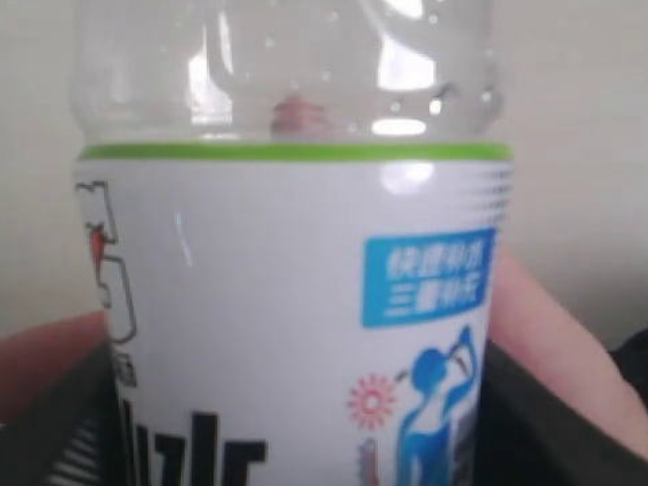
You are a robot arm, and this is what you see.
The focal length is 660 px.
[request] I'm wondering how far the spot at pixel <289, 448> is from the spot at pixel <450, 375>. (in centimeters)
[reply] Roughly 2.1 centimeters
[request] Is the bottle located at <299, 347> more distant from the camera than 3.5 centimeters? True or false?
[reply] True
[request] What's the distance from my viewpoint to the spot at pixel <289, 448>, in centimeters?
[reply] Roughly 7.5 centimeters
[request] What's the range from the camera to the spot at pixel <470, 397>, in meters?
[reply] Roughly 0.088 meters
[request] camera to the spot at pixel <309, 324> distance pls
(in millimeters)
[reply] Roughly 71 millimeters
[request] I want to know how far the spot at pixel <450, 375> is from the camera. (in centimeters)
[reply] Roughly 8.1 centimeters
